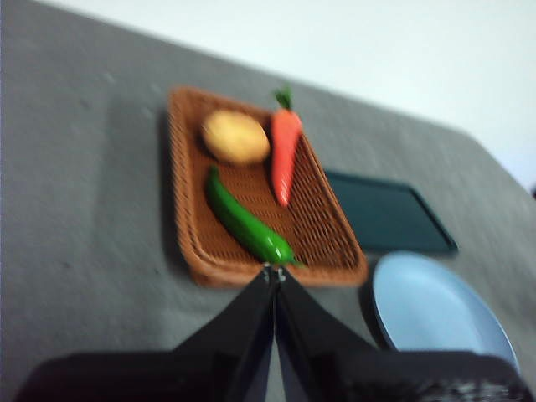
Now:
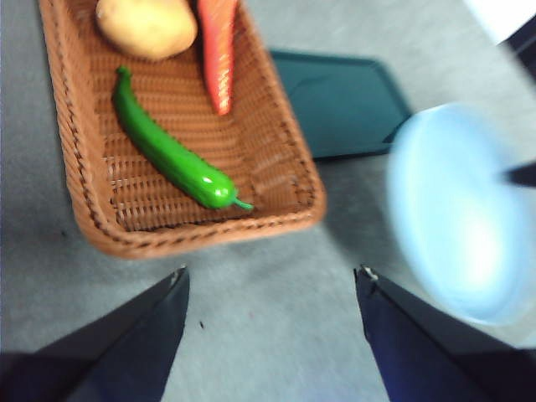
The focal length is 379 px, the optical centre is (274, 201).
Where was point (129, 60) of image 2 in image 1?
[219, 164]
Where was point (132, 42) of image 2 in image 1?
[223, 148]
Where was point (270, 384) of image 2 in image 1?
out of view
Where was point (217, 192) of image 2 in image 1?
[277, 251]
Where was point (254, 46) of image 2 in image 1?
[311, 159]
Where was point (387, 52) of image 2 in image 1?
[417, 182]
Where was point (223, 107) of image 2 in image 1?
[284, 198]
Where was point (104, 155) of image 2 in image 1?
[193, 220]
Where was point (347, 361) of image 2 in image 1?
out of view
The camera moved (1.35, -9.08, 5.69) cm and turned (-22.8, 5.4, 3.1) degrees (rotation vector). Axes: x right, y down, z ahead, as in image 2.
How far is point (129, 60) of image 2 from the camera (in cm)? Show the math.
Same point in image 1: (219, 164)
Lens distortion: small
With the camera's turn undone = (219, 164) rotated by (22.8, -5.4, -3.1) degrees = (165, -2)
Disparity in y = -2 - 60 = -62 px
Pixels from centre = -2 - 201 = -203 px
Depth = (focal length · move down - pixels from centre · move ahead) / disparity = (379 · (-9.08) - (-203) · 5.69) / (-62) = (-3441.32 - (-1155.07)) / (-62) = -2286.25 / (-62) = 36.9 cm
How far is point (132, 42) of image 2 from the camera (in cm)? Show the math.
Same point in image 1: (223, 148)
Lens distortion: small
With the camera's turn undone = (223, 148) rotated by (22.8, -5.4, -3.1) degrees = (167, -23)
Disparity in y = -23 - 42 = -65 px
Pixels from centre = -23 - 201 = -224 px
Depth = (focal length · move down - pixels from centre · move ahead) / disparity = (379 · (-9.08) - (-224) · 5.69) / (-65) = (-3441.32 - (-1274.56)) / (-65) = -2166.76 / (-65) = 33.3 cm
